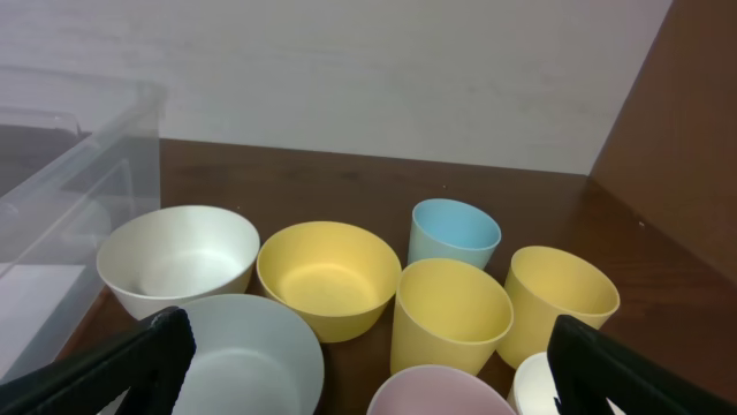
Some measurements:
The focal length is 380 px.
Toward the blue cup at 456,232, does the yellow cup at 454,316 need to move up or down in the image?
up
If the robot picked up the yellow bowl at 328,266, would it need to carry it left or right to reach the container at 77,120?
left
is the yellow cup at 454,316 on the left or right of the robot's hand in this shot?
right
To get the yellow bowl at 328,266 over to the blue cup at 456,232, would it have to go right or left in the image?
right
